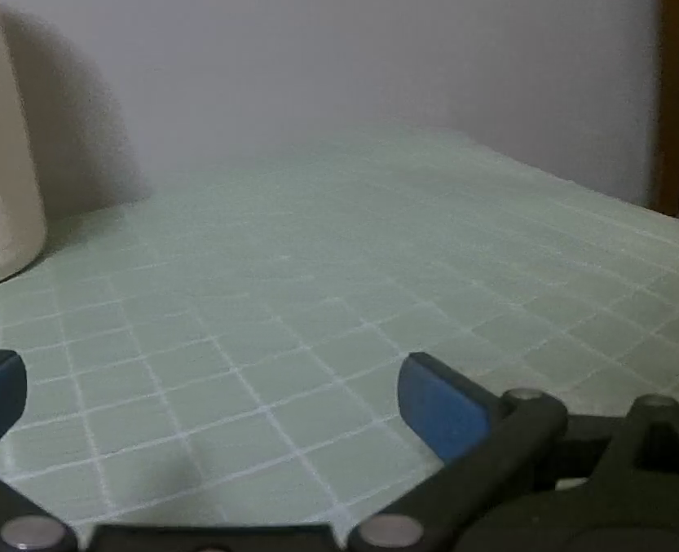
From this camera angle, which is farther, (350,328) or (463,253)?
(463,253)

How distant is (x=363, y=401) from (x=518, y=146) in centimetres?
57.3

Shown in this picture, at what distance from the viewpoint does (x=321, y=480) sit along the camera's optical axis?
22.3 centimetres

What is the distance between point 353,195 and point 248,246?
129 millimetres

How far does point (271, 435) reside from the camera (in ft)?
0.808

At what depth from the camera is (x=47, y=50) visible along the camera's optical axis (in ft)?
1.468

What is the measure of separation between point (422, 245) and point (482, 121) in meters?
0.349

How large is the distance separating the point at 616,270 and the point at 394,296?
0.487ft

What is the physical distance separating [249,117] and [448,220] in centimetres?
22.5

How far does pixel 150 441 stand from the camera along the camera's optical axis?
243 mm

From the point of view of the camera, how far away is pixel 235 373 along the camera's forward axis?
28.8 cm

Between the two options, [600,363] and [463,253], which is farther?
[463,253]

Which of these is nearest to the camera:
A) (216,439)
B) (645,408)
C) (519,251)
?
(645,408)

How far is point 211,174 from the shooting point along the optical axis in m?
0.562

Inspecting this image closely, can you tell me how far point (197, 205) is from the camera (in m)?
0.505

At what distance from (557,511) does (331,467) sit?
17.4cm

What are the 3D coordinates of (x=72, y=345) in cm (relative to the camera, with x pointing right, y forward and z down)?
(-14.5, 31.0, 4.1)

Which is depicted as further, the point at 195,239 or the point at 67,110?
the point at 67,110

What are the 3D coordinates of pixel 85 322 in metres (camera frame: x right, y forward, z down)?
(-0.146, 0.331, 0.029)

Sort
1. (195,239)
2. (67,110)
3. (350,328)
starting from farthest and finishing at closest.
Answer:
(67,110)
(195,239)
(350,328)

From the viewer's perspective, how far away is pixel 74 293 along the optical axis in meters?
0.365

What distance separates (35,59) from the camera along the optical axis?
0.445 metres

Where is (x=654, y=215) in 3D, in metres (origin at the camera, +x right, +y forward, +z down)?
(0.257, 0.443, -0.041)
